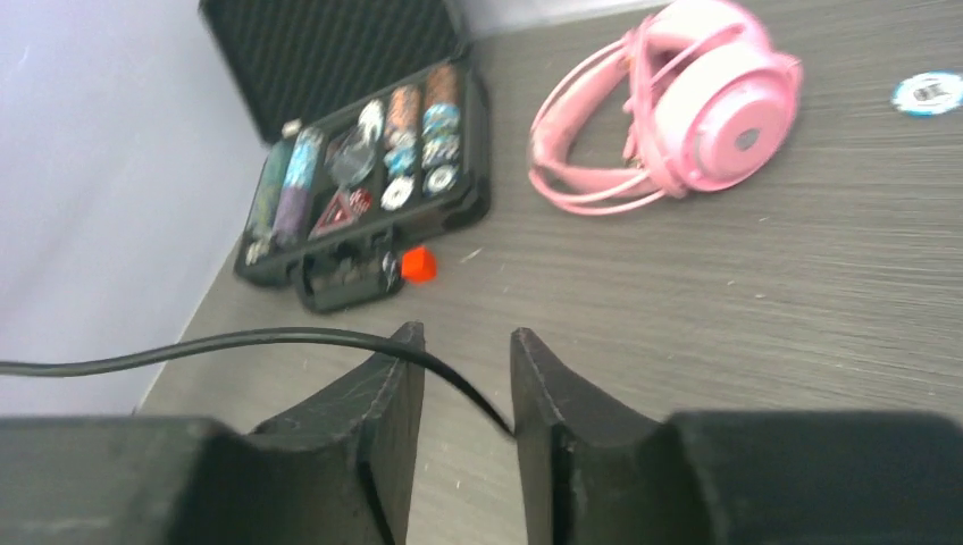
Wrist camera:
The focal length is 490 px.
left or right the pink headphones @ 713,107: right
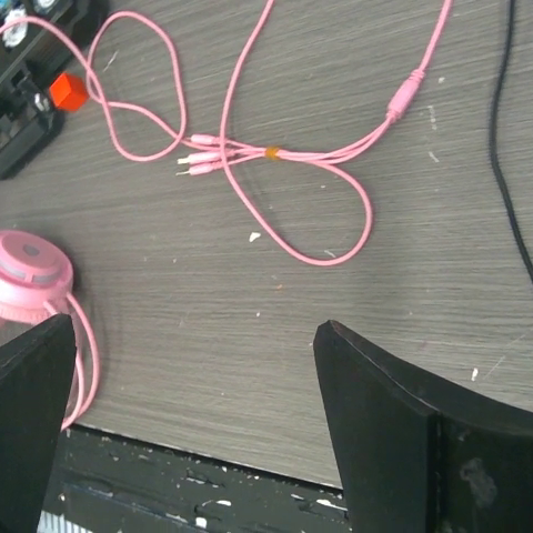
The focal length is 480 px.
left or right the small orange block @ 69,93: left
